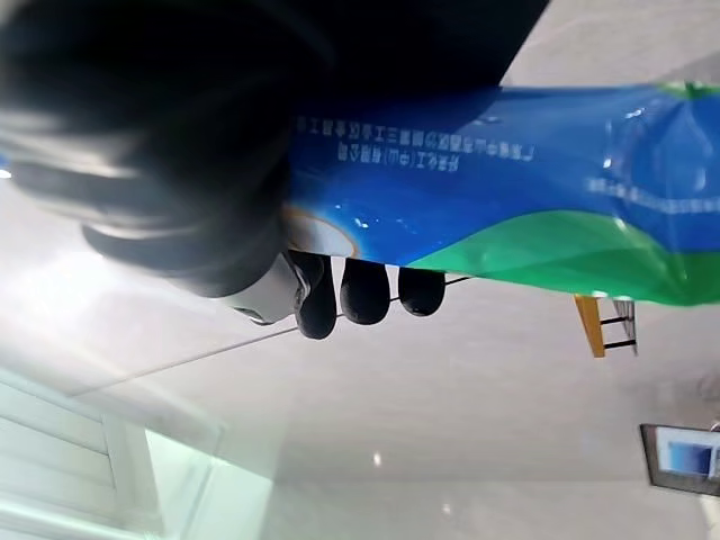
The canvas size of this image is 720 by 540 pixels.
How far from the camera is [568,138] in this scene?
0.245 ft

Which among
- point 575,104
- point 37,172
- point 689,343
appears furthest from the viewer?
point 689,343

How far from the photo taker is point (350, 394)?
836 mm

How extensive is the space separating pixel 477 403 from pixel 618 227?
80.7 centimetres

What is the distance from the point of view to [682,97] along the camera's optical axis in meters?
0.07

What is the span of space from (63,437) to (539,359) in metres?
1.59

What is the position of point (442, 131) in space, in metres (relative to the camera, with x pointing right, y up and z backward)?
(0.023, 0.036, -0.081)

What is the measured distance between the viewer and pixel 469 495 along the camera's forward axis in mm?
1101

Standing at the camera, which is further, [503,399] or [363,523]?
[363,523]

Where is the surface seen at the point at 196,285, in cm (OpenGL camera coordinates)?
(-3.5, 0.0, -8.6)

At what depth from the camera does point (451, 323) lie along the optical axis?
61.7cm

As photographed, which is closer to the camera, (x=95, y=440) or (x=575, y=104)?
(x=575, y=104)

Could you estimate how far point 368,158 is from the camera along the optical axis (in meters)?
0.08

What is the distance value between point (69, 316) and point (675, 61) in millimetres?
1034

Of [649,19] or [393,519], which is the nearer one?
[649,19]

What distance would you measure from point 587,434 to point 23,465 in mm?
1685

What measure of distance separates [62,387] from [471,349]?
1.19 metres

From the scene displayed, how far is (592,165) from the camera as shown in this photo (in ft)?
0.25

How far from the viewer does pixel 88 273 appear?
631 millimetres

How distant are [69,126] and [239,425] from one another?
115.0 centimetres

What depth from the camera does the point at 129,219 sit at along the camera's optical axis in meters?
0.07

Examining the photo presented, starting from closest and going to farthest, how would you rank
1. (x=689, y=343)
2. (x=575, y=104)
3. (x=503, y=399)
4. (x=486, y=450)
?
(x=575, y=104)
(x=689, y=343)
(x=503, y=399)
(x=486, y=450)

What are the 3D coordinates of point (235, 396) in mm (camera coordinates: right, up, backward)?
(-275, -288, -932)
